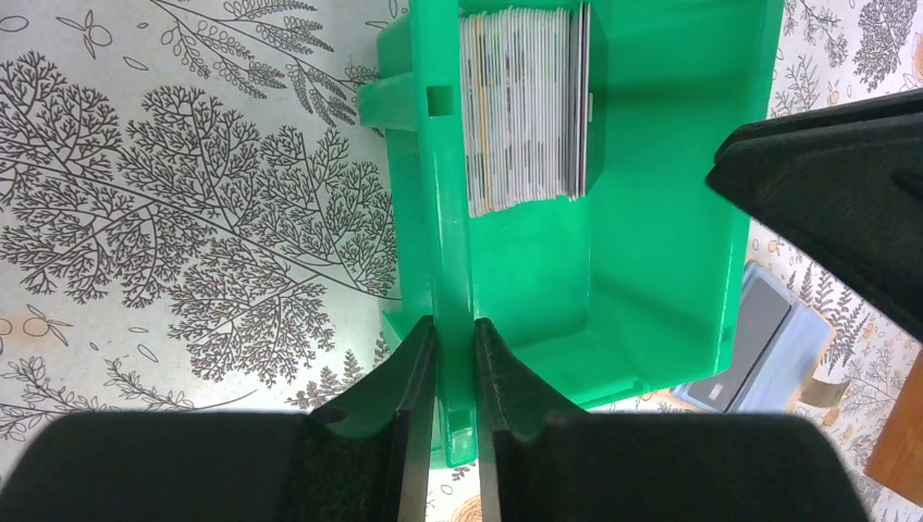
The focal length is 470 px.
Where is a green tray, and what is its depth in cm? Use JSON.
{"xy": [601, 276], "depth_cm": 22.9}
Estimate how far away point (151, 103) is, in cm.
15.0
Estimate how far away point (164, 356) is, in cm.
17.3
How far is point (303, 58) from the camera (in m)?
0.16
